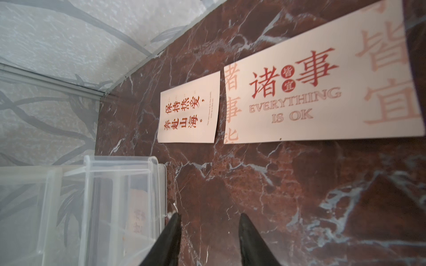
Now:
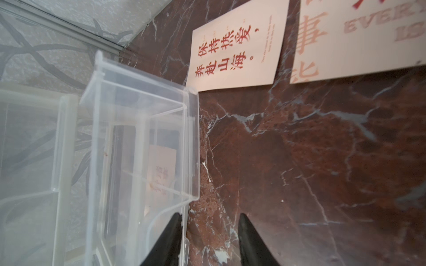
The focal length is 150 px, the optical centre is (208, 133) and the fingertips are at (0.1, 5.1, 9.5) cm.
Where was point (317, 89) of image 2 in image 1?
[240, 147]
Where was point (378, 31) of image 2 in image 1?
[264, 115]
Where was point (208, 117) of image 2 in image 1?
[175, 164]
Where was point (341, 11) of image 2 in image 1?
[247, 98]
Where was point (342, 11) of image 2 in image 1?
[247, 98]
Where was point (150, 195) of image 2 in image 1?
[125, 242]
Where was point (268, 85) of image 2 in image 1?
[211, 143]
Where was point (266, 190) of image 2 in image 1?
[218, 224]
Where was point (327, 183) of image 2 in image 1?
[252, 216]
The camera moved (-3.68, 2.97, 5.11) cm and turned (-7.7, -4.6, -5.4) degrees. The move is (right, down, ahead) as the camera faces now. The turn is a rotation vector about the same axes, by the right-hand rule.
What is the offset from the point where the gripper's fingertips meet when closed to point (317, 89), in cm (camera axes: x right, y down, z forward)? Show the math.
Same point in image 1: (240, 147)
Lens distortion: small
Corrected for the turn = (240, 147) rotated by (7.7, 4.6, 5.4) degrees = (252, 130)
Shift in x = 252 − 317 = -65 px
Pixels from centre = 252 − 208 = 44 px
Depth = (focal length × move right − pixels from centre × move ahead) / shift = (150 × (-3.68) − 44 × 5.11) / (-65) = (-552 − 224.84) / (-65) = -776.84 / (-65) = 12.0 cm
Right of the camera ≈ 8.8 cm
Down from the camera ≈ -3.3 cm
Offset = (right, down, depth) − fingertips = (8.8, -3.3, 12.0) − (0.1, 5.1, 9.5) = (8.7, -8.4, 2.5) cm
Between the fingers? no
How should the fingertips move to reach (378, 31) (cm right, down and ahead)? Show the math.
Same point in image 1: (264, 115)
Lens distortion: small
Corrected for the turn = (264, 115) rotated by (7.7, 4.6, 5.4) degrees = (282, 99)
Shift in x = 282 − 378 = -96 px
Pixels from centre = 282 − 208 = 74 px
Depth = (focal length × move right − pixels from centre × move ahead) / shift = (150 × (-3.68) − 74 × 5.11) / (-96) = (-552 − 378.14) / (-96) = -930.14 / (-96) = 9.7 cm
Right of the camera ≈ 11.0 cm
Down from the camera ≈ -6.2 cm
Offset = (right, down, depth) − fingertips = (11.0, -6.2, 9.7) − (0.1, 5.1, 9.5) = (10.9, -11.3, 0.2) cm
Between the fingers? no
